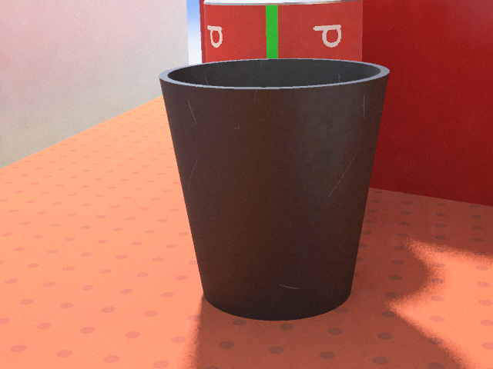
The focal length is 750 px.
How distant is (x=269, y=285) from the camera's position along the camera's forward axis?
0.26m

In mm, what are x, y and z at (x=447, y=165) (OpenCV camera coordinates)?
(105, -10, 390)

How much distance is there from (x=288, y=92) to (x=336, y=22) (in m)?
0.11

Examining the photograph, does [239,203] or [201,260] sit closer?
[239,203]

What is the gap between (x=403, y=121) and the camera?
0.40m

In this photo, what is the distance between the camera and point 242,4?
1.047ft

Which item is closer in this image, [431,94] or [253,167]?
[253,167]

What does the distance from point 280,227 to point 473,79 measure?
0.569ft

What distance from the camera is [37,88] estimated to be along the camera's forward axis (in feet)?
2.47

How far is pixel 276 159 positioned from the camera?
238 mm

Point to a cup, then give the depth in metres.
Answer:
(275, 177), 0.241 metres

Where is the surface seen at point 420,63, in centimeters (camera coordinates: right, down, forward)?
(9.0, -6.3, 38.5)

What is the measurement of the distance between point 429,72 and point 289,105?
0.18 m

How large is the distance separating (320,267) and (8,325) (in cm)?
11.3

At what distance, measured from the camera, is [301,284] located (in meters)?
0.26

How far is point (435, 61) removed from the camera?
0.38m

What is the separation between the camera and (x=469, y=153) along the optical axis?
0.38 meters

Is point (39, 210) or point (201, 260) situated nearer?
point (201, 260)
